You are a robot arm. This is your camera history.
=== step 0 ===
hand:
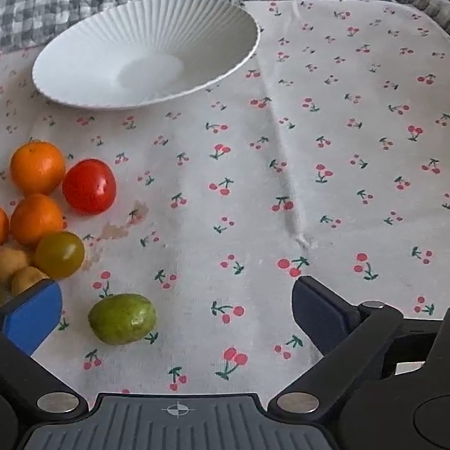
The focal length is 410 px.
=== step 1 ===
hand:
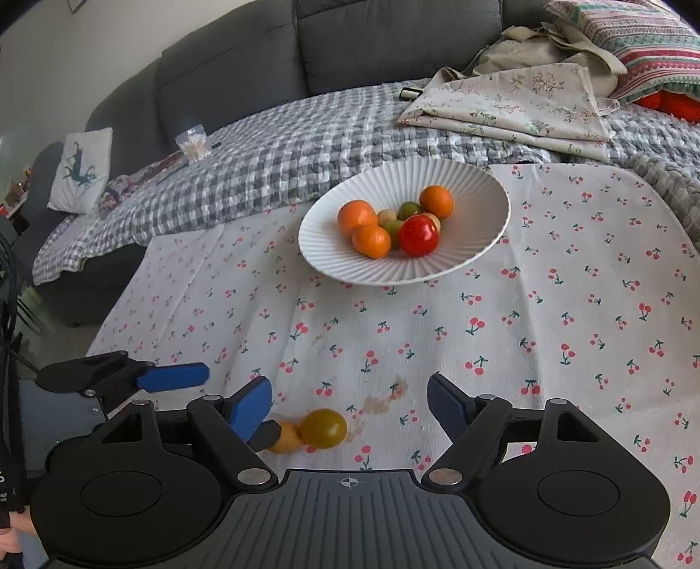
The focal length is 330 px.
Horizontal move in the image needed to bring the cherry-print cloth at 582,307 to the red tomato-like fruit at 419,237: left.
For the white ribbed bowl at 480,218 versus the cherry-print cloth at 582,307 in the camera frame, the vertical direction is up.
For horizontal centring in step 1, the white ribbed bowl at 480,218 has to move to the left.
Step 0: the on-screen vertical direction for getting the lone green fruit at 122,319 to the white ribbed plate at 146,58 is up
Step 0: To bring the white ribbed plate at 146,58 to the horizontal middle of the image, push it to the right.
